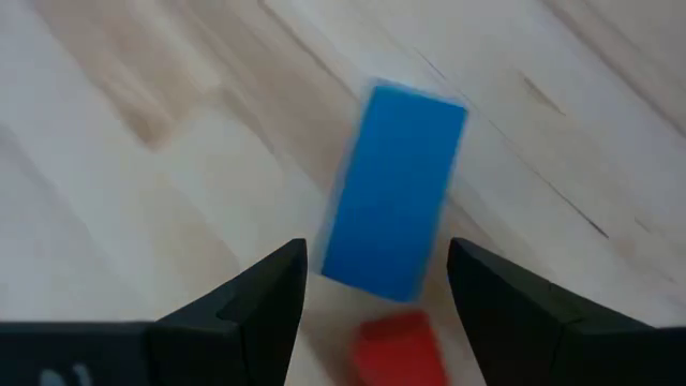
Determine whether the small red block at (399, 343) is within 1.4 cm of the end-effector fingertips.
no

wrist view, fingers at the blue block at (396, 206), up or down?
up

